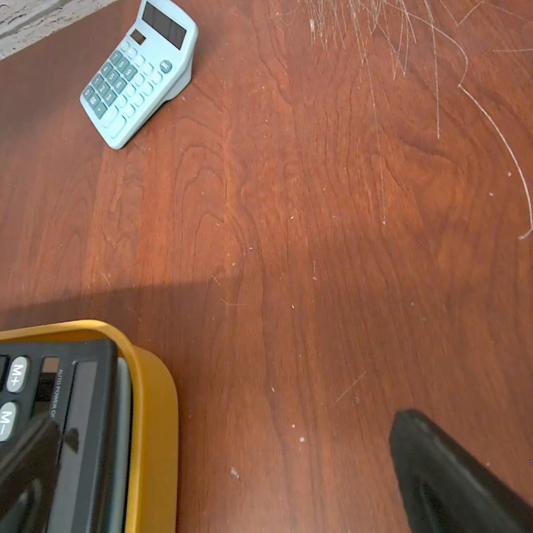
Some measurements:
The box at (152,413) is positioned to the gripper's left.
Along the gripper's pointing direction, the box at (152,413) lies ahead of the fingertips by 7 centimeters.
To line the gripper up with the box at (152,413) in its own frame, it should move 4 centimeters to the left and 8 centimeters down.
